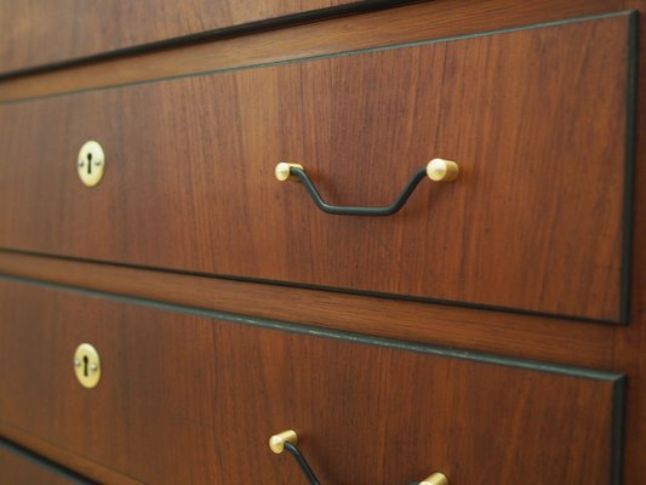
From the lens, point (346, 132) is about 673 mm away.
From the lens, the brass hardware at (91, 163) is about 855 mm away.
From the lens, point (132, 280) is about 842 mm away.
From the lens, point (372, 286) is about 669 mm away.
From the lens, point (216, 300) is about 774 mm away.
